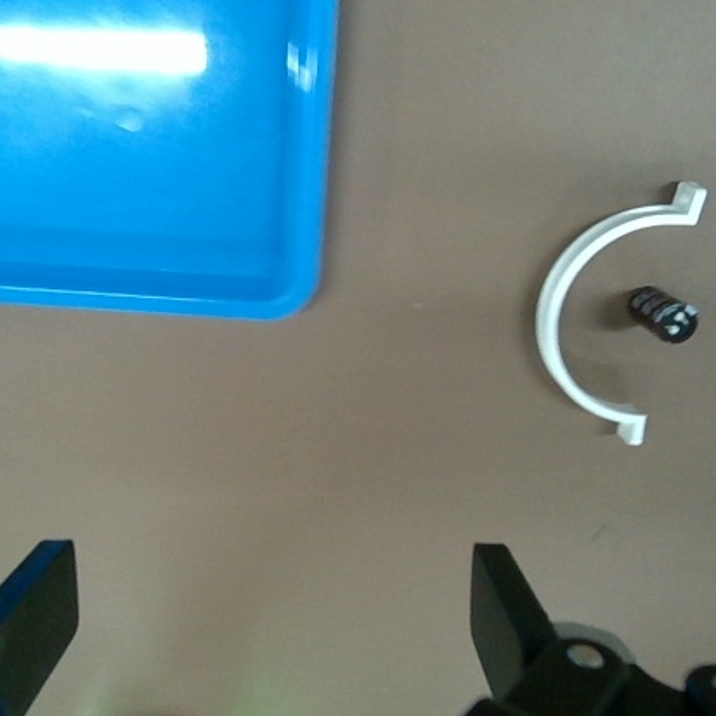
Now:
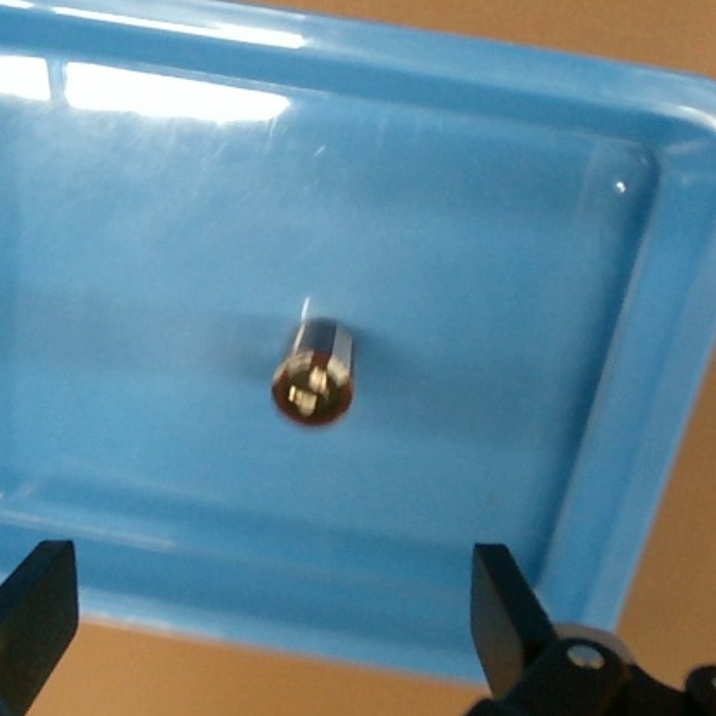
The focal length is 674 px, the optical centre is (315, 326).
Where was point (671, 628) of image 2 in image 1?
[376, 287]
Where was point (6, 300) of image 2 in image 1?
out of view
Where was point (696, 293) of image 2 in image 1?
[315, 36]
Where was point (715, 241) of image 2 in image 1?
[317, 1]
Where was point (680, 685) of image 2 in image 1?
on the gripper
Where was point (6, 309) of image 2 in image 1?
out of view
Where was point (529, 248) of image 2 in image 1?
[230, 29]
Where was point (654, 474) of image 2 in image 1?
[317, 157]
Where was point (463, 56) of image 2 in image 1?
out of view
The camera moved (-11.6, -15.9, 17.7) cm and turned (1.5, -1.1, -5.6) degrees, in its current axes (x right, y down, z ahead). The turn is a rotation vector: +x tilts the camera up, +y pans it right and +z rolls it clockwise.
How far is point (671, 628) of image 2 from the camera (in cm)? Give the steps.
Match in image 1: (376, 287)
Lens distortion: small
Corrected for the turn = (376, 287) rotated by (-1.5, 1.1, 5.6) degrees = (392, 311)
Shift in y = 311 − 628 = -317 px
Pixels from centre = 311 − 326 = -15 px
Depth = (focal length × move down − pixels from centre × move ahead) ÷ shift = (674 × (-15.9) − (-15) × 17.7) ÷ (-317) = (-10716.6 − (-265.5)) ÷ (-317) = -10451.1 ÷ (-317) = 33.0 cm
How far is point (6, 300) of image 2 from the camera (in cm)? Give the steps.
Match in image 1: out of view, so can't triangulate
Estimated depth ≈ 29.2 cm
